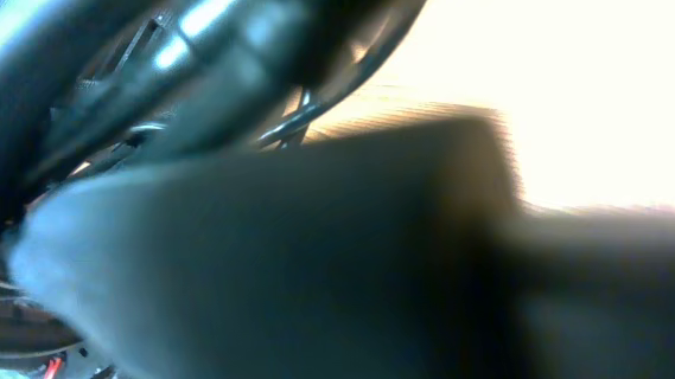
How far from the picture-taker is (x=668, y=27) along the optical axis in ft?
1.509

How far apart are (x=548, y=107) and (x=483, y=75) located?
94 millimetres

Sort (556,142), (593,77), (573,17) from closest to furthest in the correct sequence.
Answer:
(556,142), (593,77), (573,17)

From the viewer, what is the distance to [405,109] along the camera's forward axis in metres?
0.512

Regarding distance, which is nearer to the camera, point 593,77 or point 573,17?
point 593,77

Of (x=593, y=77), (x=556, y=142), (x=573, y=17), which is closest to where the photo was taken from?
(x=556, y=142)

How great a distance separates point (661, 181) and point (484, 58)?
0.253 m

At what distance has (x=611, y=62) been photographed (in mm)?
458

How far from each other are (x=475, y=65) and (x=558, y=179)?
199mm

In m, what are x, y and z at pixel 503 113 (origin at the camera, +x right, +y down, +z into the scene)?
(0.202, -0.093, 0.465)

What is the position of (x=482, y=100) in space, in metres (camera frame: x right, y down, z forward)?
(0.184, -0.114, 0.484)

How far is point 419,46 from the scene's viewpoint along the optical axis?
0.565 m

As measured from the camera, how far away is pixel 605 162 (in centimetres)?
39.9

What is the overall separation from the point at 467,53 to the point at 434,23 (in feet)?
0.292

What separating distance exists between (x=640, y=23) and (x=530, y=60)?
0.453ft

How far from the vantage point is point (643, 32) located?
1.532ft

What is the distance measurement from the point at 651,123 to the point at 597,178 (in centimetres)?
9.1

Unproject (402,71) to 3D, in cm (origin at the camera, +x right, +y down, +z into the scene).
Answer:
(9.4, -17.0, 54.8)

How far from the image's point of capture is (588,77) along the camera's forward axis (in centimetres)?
45.7

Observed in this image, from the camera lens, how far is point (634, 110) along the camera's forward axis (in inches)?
16.51

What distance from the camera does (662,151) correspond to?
38.8 centimetres

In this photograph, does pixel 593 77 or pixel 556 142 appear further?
pixel 593 77
